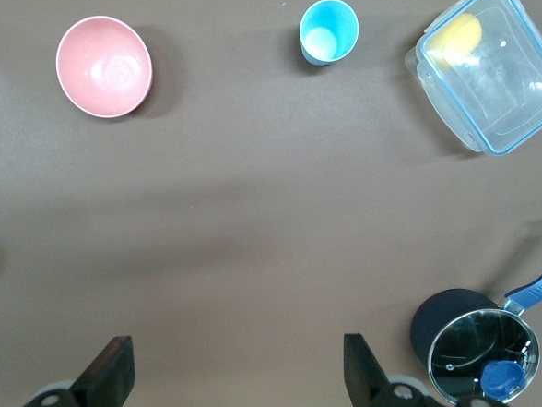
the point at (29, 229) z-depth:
23.2 in
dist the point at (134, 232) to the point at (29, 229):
7.1 in
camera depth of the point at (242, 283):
23.9 in
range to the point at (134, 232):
23.2 in
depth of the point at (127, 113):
21.9 in
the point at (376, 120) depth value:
22.0 in
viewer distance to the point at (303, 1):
20.8 in
